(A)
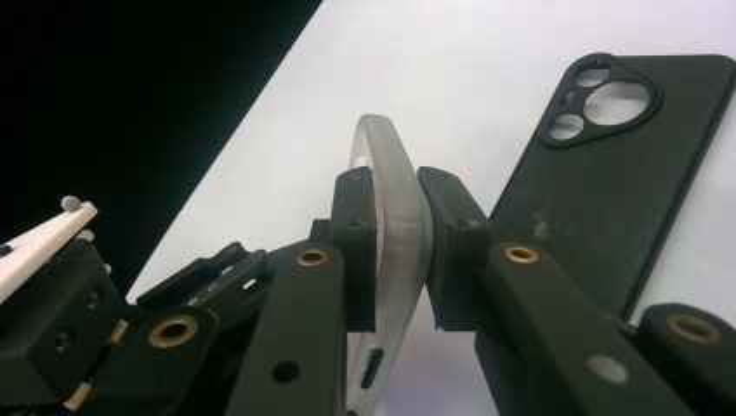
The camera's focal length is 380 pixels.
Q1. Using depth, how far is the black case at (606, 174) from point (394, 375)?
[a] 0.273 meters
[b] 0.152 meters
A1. [b]

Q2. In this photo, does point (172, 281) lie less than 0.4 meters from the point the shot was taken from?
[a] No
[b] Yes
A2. [b]

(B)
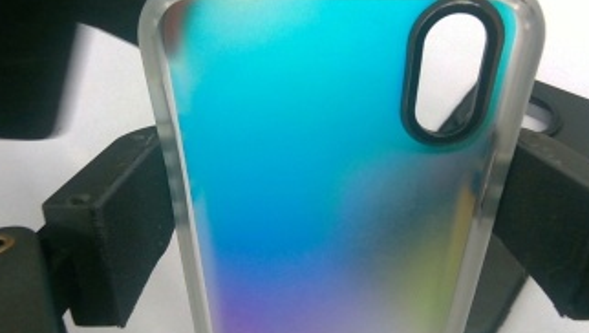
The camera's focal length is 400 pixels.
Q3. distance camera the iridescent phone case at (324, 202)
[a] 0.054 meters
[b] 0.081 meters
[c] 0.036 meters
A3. [b]

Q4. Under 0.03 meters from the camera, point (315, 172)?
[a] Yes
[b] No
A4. [b]

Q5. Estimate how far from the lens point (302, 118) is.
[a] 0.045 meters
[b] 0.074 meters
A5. [b]

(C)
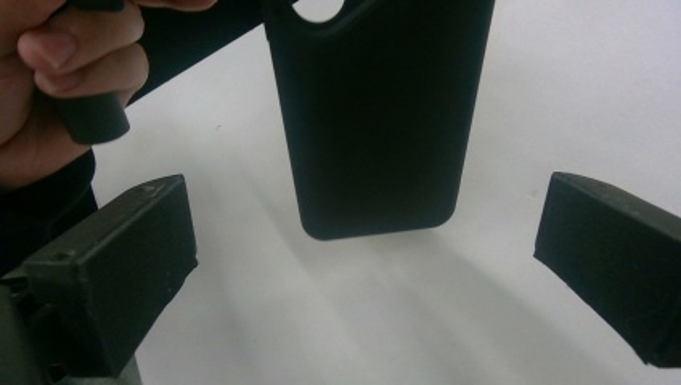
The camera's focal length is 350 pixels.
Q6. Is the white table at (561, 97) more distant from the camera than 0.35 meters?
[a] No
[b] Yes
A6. [a]

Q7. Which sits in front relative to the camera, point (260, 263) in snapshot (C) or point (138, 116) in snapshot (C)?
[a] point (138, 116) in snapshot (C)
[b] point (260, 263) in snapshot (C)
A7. [b]

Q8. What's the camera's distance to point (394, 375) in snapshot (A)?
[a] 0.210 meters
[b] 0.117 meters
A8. [a]

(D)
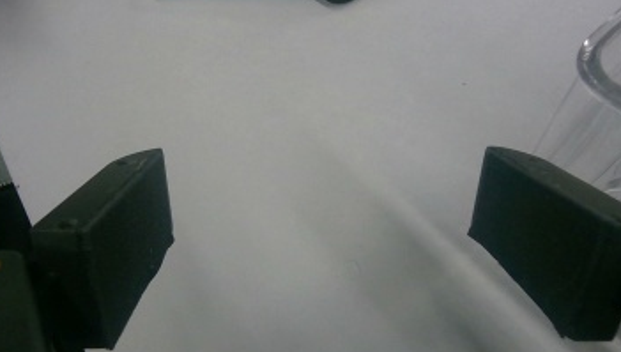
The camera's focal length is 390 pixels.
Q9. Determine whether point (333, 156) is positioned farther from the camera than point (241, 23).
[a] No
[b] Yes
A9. [a]

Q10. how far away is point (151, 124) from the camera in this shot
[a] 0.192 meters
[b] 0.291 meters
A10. [a]

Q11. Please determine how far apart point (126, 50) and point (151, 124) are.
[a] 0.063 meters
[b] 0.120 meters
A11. [a]

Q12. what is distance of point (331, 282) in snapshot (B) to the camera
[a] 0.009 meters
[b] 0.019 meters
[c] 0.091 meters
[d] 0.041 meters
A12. [c]

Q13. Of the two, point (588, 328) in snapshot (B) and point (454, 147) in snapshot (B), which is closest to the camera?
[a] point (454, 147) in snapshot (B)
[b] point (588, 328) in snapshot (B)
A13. [a]

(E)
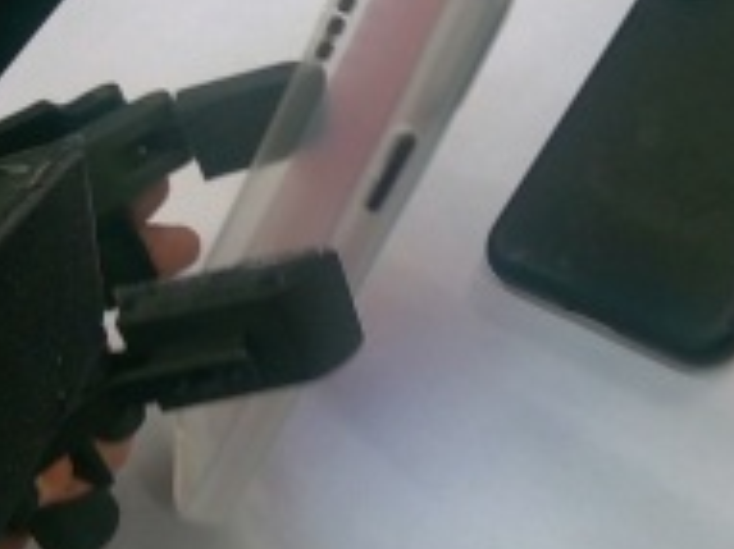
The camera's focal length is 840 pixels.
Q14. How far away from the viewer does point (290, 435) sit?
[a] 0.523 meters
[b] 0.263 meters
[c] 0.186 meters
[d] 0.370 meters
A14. [b]

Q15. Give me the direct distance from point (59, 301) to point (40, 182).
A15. 0.013 meters

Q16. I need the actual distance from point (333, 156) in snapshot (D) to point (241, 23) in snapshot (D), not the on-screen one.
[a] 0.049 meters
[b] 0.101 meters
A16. [b]

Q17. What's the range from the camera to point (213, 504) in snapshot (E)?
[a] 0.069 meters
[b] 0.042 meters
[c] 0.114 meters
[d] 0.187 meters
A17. [d]

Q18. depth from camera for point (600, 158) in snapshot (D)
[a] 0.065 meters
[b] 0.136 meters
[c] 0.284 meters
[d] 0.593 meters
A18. [b]

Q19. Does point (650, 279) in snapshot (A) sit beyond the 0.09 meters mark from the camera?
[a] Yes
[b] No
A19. [a]

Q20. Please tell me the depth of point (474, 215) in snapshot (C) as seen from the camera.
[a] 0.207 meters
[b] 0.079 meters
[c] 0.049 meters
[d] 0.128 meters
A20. [a]

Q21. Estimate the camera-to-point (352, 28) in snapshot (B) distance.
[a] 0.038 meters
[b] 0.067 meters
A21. [b]

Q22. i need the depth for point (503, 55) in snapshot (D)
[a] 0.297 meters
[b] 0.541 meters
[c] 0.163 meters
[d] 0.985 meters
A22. [c]

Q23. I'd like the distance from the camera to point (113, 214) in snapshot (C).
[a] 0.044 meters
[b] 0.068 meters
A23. [b]

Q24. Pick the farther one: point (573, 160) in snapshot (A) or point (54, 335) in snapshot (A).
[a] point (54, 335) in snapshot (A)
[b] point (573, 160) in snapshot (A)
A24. [b]

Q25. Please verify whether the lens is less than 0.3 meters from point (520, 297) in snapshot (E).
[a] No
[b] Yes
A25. [b]

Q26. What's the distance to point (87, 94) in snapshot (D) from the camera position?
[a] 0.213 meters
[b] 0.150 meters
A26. [a]

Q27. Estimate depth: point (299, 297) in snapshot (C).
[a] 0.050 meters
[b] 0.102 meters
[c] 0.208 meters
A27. [c]

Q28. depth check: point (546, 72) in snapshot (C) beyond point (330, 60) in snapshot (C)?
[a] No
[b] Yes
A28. [b]

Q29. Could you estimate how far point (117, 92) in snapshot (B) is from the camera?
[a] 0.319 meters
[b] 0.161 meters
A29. [a]

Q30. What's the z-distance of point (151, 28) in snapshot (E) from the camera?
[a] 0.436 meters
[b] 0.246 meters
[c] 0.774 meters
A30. [a]

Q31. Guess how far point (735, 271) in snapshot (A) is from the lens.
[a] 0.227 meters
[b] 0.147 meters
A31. [b]

